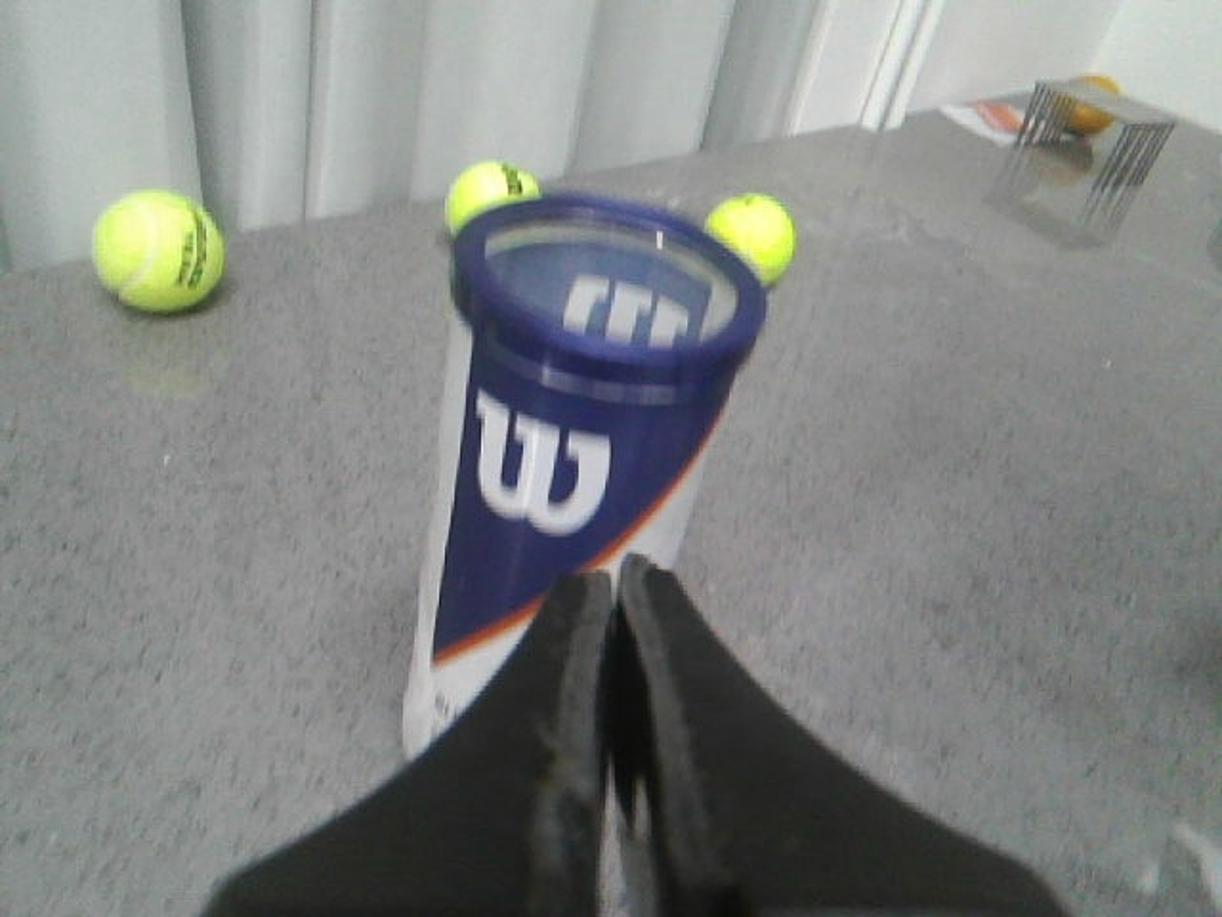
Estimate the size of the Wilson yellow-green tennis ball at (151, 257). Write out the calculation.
Physical span ≈ 6.3 cm
Endpoints: (116, 293), (201, 208)
Span in the image = √((201 − 116)² + (293 − 208)²) = 120 px
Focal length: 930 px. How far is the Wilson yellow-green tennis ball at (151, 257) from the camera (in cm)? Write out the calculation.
Depth = focal length × physical span ÷ span in the image = 930 × 6.3 ÷ 120 = 48.8 cm
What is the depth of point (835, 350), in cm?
62.1
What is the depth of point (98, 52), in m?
0.509
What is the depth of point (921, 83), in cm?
106.6
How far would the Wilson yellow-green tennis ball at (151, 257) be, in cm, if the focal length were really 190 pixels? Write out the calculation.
Depth = focal length × physical span ÷ span in the image = 190 × 6.3 ÷ 120 = 10.0 cm
